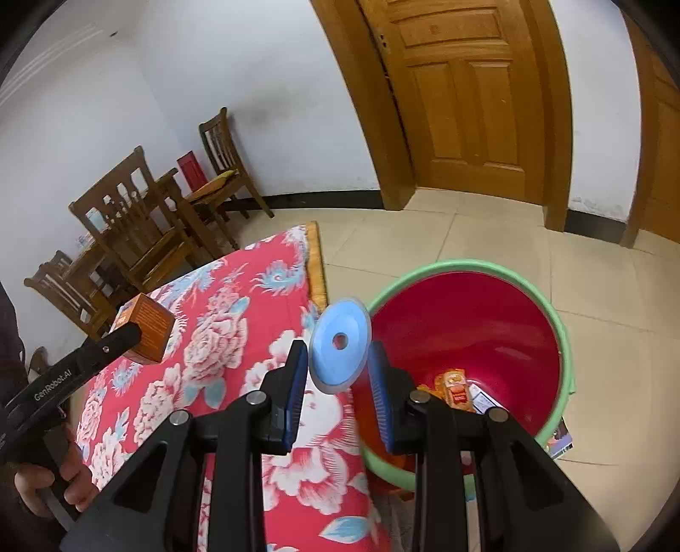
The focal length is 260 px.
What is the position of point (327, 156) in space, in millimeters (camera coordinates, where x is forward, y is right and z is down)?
(1381, -56, -718)

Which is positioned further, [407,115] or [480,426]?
[407,115]

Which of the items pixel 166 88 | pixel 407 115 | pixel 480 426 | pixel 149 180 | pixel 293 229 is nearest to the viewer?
pixel 480 426

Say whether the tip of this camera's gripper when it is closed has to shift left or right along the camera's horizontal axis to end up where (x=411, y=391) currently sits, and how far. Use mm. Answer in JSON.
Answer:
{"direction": "right", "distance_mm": 24}

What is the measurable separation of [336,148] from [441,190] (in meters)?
0.661

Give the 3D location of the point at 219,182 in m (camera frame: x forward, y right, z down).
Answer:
(1.570, -0.805, -0.675)

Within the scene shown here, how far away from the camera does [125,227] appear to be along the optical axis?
84.9cm

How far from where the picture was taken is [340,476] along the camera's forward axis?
0.155m

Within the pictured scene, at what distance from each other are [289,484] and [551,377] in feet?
0.838

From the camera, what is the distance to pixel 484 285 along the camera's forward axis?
0.274 m

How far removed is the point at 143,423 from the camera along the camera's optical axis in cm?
23.8

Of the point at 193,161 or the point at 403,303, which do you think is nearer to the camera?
the point at 403,303

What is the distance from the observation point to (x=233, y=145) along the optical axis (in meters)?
1.507

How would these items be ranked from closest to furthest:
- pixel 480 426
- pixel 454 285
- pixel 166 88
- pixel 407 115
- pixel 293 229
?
pixel 480 426 < pixel 454 285 < pixel 293 229 < pixel 407 115 < pixel 166 88

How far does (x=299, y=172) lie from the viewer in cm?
159.0

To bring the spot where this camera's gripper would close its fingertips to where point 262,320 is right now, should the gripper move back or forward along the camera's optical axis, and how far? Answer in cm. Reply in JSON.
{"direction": "forward", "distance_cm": 17.6}

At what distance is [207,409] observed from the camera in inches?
9.18

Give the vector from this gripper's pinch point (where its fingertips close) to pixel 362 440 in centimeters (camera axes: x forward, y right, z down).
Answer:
(6.0, 2.0, 9.7)

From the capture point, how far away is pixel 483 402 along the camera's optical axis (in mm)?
352

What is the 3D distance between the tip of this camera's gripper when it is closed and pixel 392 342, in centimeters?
23.3

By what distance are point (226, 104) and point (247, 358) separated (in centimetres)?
186.8

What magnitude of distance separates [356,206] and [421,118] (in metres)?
0.665

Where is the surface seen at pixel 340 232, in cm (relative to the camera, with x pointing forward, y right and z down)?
(143.7, 1.6, -27.2)

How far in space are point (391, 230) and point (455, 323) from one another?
3.351 feet

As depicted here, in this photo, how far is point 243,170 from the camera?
5.339 ft

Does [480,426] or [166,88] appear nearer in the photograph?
[480,426]

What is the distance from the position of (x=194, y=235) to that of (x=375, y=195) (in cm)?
107.3
